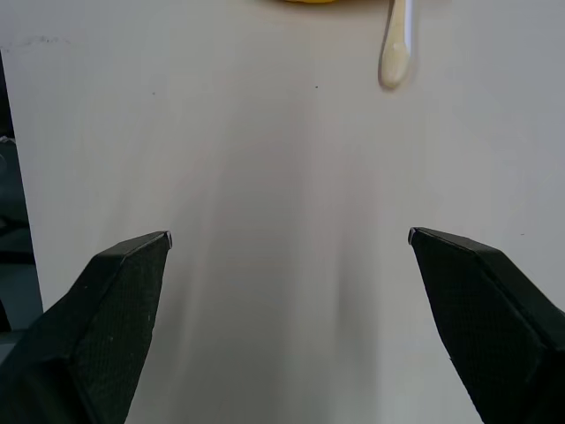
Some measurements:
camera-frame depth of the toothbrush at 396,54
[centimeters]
Around 22.3 cm.
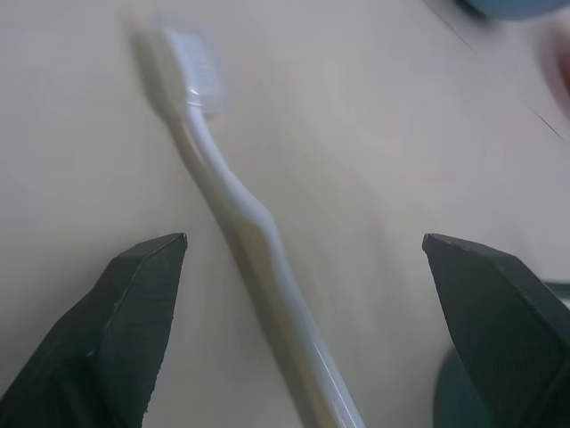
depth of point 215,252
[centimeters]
Around 11.6 cm.
